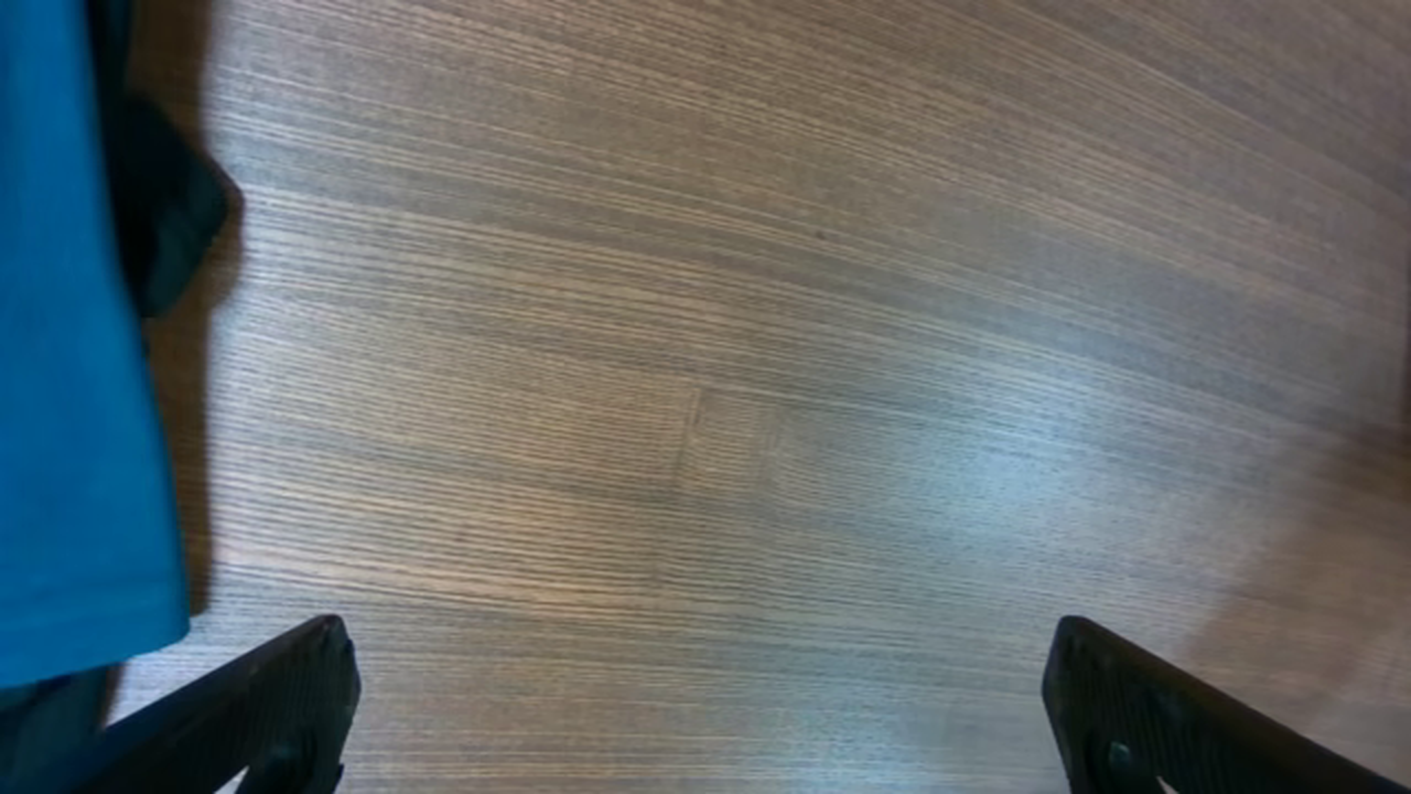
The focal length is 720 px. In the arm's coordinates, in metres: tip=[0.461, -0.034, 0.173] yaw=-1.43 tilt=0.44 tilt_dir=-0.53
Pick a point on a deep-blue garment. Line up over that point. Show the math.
Deep-blue garment: at (91, 539)
Spot straight below the gripper: (569, 432)
Gap right in the picture: about -0.147 m
Gap up in the picture: about -0.025 m
Picture right, in the arm's axes = (cos(yaw), sin(yaw)) = (cos(-1.43), sin(-1.43)) = (0.140, -0.990)
Picture up, in the arm's axes = (-sin(yaw), cos(yaw)) = (0.990, 0.140)
Move = gap right * picture right + gap up * picture up = -0.147 * (0.140, -0.990) + (-0.025) * (0.990, 0.140) = (-0.045, 0.142) m
Goal = tip + move = (0.461, -0.034) + (-0.045, 0.142) = (0.416, 0.108) m
Length of the move = sqrt((-0.045)^2 + 0.142^2) = 0.149 m
Lined up before the move (within 0.02 m)? 0.149 >= 0.02, so no
